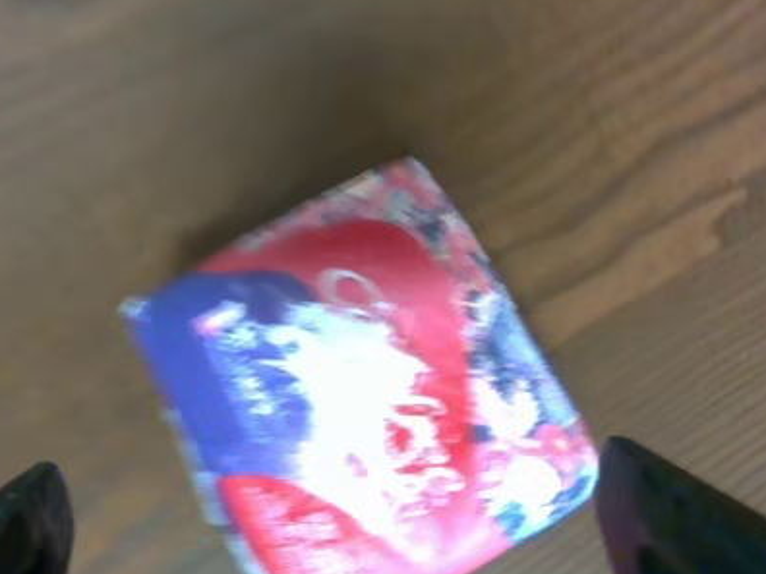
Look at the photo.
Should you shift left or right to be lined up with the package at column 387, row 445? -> right
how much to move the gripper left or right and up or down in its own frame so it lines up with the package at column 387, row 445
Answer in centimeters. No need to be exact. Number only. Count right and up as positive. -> [2, -5]
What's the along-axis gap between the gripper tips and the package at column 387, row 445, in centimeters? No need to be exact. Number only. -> 8
